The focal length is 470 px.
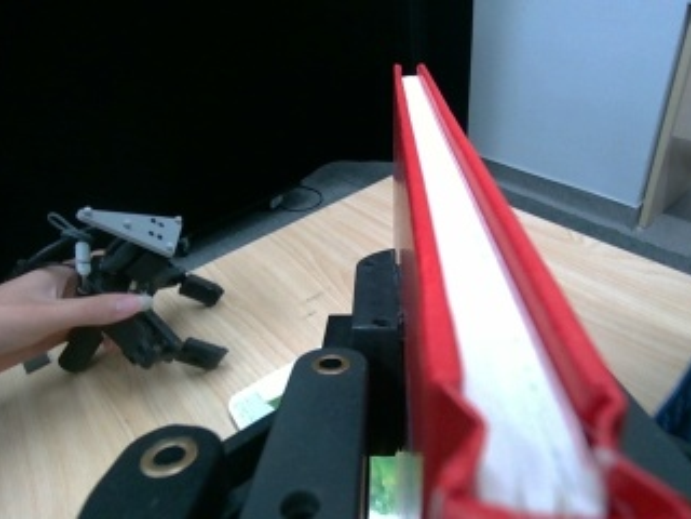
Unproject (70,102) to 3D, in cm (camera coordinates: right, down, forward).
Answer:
(-68.9, -39.4, 123.2)

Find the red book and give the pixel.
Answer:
(467, 269)

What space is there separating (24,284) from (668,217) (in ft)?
5.804

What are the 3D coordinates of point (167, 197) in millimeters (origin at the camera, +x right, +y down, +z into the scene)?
(-558, -195, 1530)

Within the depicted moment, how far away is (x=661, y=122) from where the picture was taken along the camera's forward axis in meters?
1.294

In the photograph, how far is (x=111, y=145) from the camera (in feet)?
4.413

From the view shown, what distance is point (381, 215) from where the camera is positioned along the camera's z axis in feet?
2.010

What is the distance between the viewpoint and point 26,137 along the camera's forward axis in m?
1.212

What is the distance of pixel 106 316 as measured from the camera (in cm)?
37.7

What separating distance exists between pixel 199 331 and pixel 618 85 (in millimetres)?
1433

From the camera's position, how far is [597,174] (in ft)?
5.029

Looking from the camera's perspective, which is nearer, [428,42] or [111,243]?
[111,243]

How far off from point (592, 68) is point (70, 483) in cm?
160.1

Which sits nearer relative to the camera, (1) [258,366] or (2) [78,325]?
(2) [78,325]

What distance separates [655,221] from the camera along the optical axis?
1.506m

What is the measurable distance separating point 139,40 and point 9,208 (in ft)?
1.782

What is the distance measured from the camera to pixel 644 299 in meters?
0.423

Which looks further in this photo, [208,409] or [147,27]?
[147,27]
